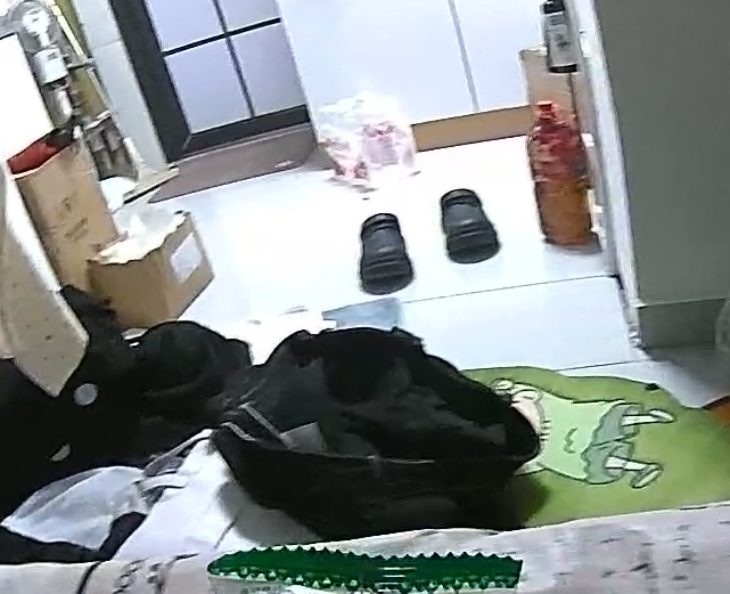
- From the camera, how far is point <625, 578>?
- 1.2 ft
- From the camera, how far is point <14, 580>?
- 1.5 ft
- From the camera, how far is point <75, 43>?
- 9.6 ft
